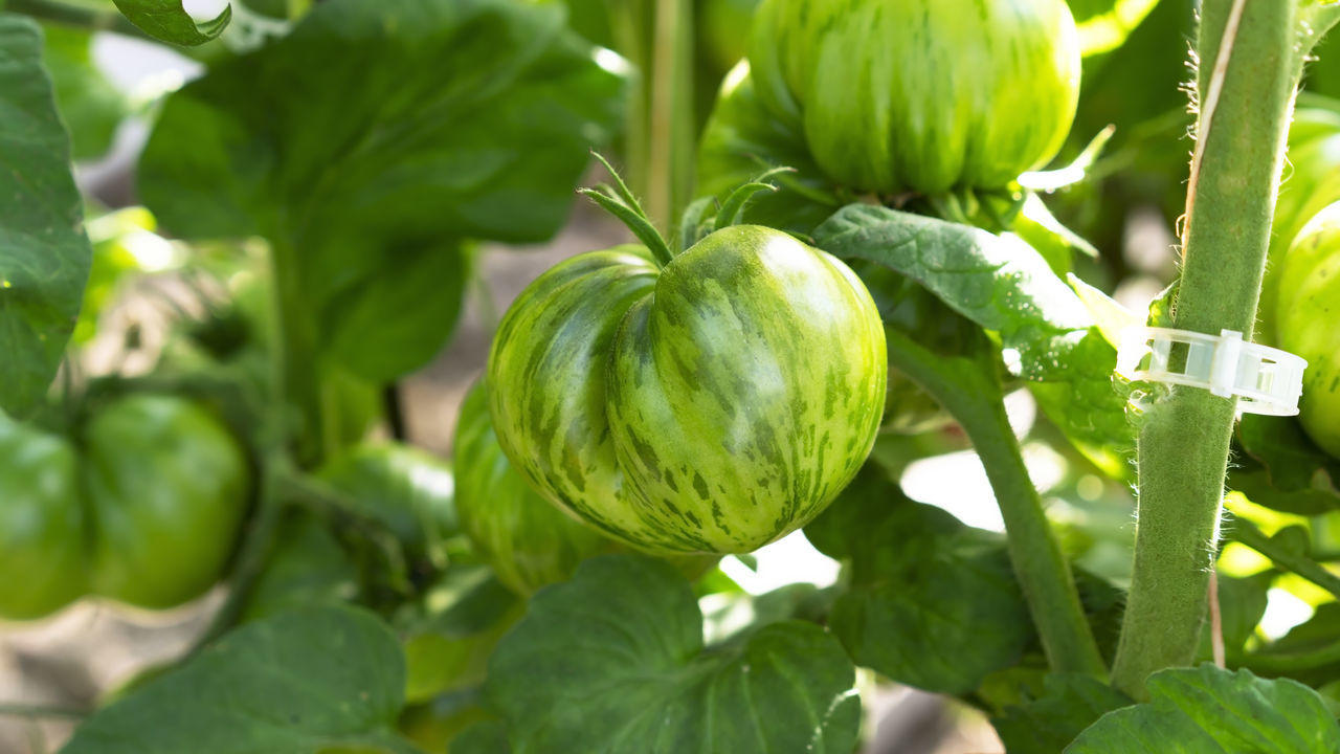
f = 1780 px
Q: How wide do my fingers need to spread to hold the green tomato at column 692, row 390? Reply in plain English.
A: About 7.4 cm across.
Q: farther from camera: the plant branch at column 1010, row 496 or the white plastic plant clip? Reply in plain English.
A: The plant branch is the more distant one.
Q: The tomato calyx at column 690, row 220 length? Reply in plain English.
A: I'd guess 4.3 cm.
